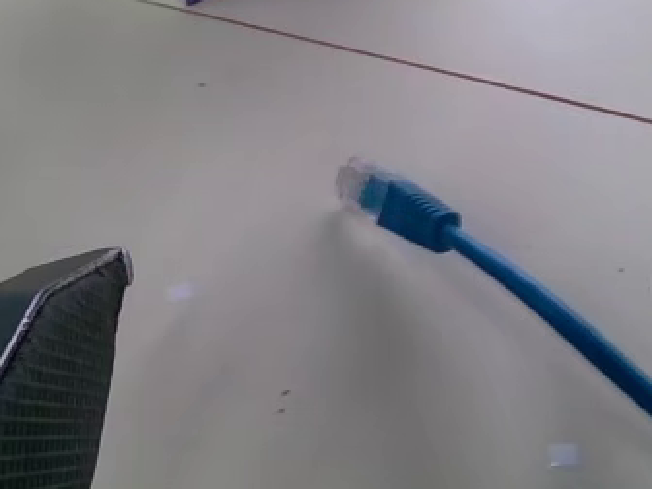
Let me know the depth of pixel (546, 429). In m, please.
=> approx. 0.15m
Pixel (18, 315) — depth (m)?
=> approx. 0.07m
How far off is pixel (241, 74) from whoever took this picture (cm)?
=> approx. 23cm
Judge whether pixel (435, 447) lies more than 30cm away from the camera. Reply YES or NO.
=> NO
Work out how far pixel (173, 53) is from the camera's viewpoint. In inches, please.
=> approx. 10in
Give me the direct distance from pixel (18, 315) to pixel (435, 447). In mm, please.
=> approx. 97mm
